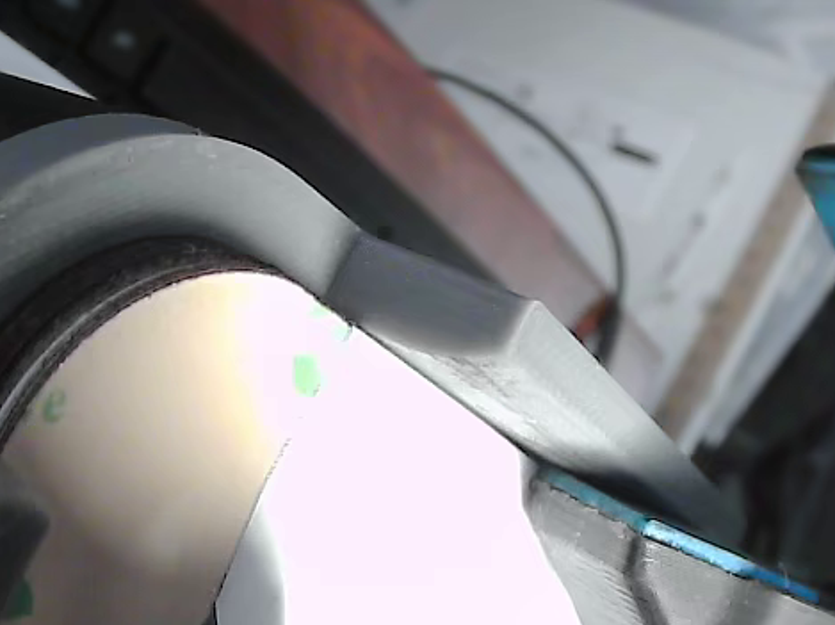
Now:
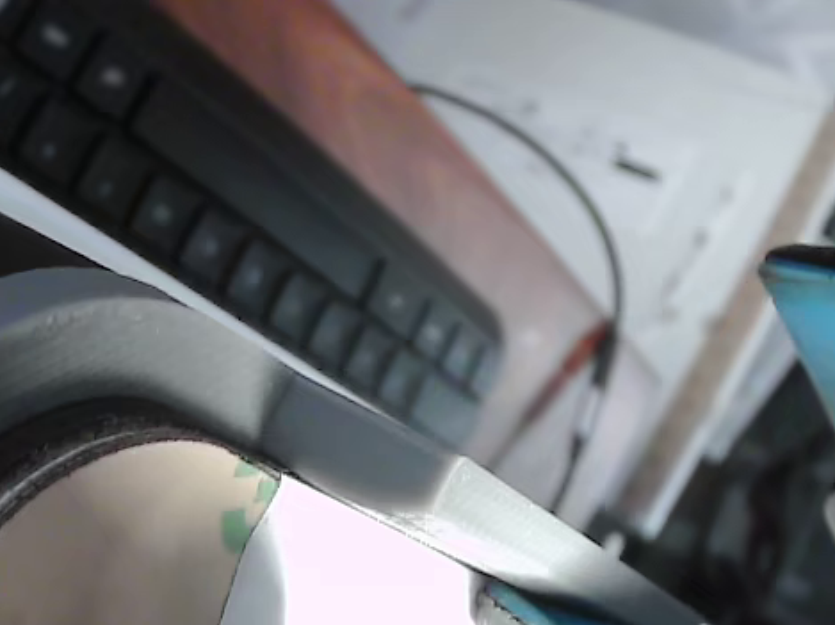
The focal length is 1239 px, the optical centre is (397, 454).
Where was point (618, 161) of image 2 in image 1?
[615, 144]
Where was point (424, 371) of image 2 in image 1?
hidden
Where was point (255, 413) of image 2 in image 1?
[323, 269]
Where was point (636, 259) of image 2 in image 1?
[634, 240]
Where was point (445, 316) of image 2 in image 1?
hidden
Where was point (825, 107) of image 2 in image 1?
[821, 90]
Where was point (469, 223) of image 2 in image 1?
[473, 193]
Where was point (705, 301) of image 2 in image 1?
[704, 283]
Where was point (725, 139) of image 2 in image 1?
[721, 122]
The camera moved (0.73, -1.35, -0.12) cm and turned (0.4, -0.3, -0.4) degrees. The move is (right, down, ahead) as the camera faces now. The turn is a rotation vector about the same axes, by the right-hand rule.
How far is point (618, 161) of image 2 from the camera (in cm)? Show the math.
Same point in image 1: (615, 144)
Lens distortion: too large to triangulate
Depth: about 180.3 cm
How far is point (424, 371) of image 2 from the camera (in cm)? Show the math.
Same point in image 1: hidden, so can't triangulate
Depth: about 75.3 cm
